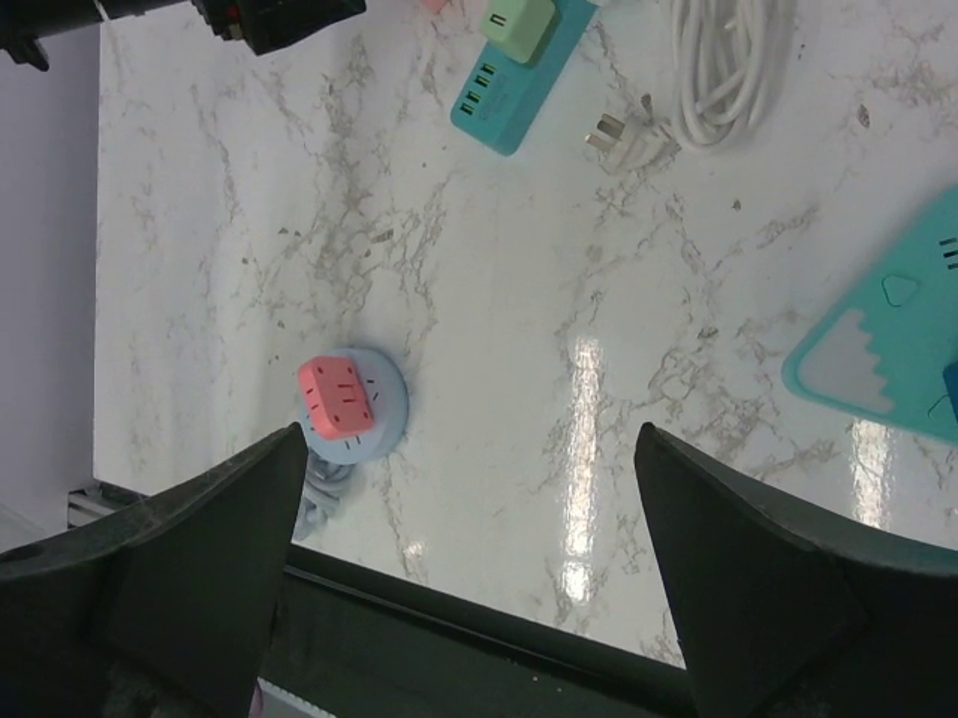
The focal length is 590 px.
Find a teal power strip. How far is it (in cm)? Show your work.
Location: (500, 100)
Endpoints: (487, 45), (552, 82)
Apparent size = √((552 − 487)² + (82 − 45)²) = 75 px
True size ≈ 5.4 cm
Distance from the camera = focal length × true size / apparent size = 590 × 5.4 / 75 = 42.5 cm
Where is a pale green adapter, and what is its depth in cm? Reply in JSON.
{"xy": [514, 23], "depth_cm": 36.5}
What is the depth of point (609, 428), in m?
0.42
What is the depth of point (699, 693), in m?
0.11
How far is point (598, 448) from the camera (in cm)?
42.2
